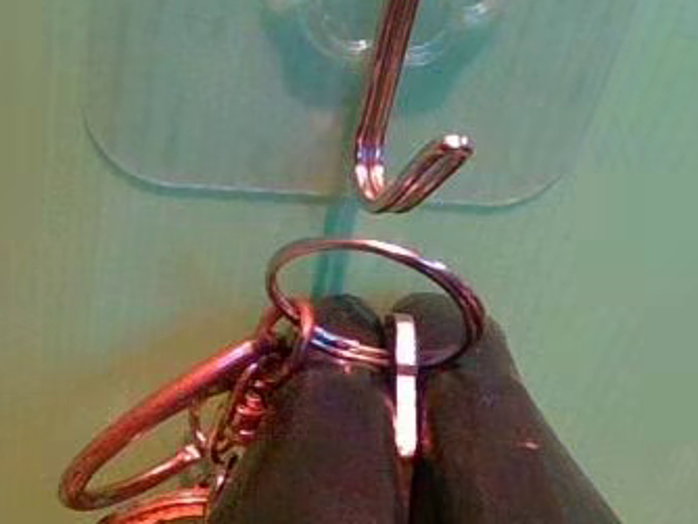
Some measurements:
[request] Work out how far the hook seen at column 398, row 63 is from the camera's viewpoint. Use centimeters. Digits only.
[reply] 9.8
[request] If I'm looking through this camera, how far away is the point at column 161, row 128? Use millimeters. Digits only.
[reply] 97
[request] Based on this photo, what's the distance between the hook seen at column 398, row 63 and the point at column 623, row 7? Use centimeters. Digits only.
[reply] 3.1
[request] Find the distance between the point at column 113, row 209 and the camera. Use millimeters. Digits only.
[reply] 100
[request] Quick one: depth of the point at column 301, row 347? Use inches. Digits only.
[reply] 3.6
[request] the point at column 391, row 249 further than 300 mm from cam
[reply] no
